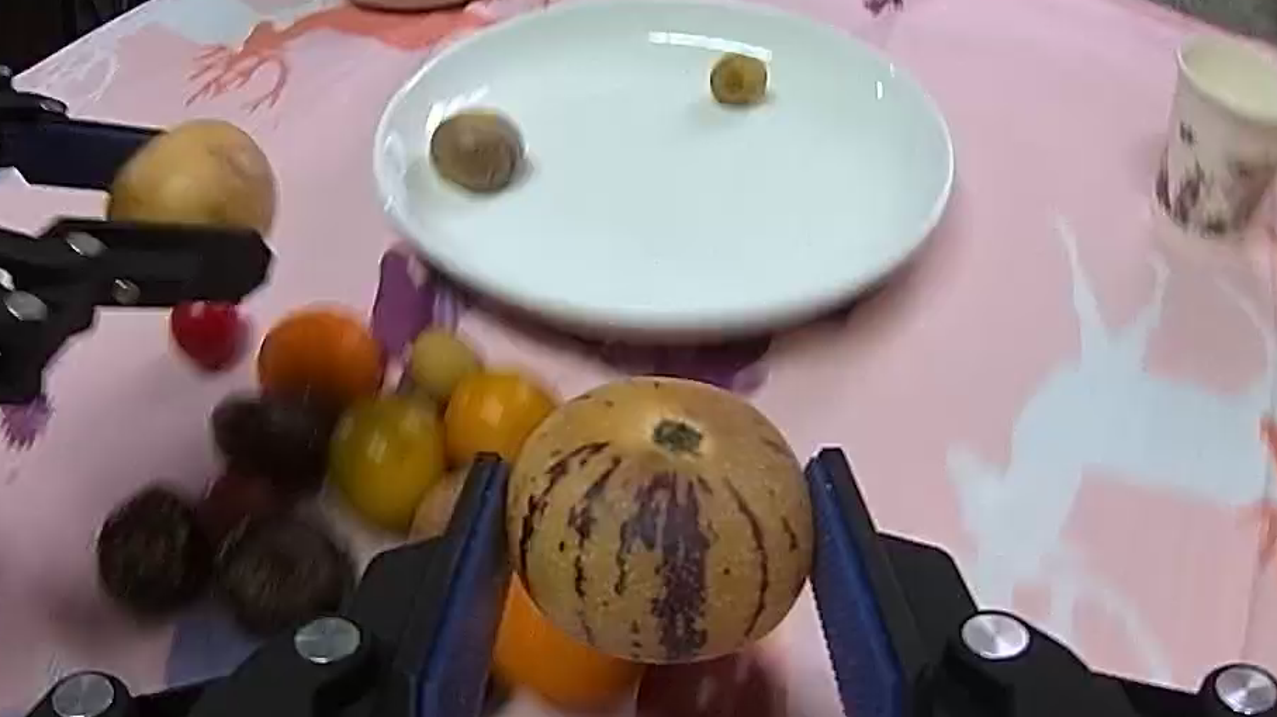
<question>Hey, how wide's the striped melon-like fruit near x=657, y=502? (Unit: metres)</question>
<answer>0.038 m.</answer>
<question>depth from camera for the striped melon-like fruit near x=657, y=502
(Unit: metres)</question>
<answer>0.099 m.</answer>
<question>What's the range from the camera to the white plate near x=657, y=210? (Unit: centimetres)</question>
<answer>37.6 cm.</answer>
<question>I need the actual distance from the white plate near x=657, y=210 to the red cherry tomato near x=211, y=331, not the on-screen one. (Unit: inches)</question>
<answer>7.6 in.</answer>
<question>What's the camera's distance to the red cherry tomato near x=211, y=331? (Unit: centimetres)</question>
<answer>29.9 cm.</answer>
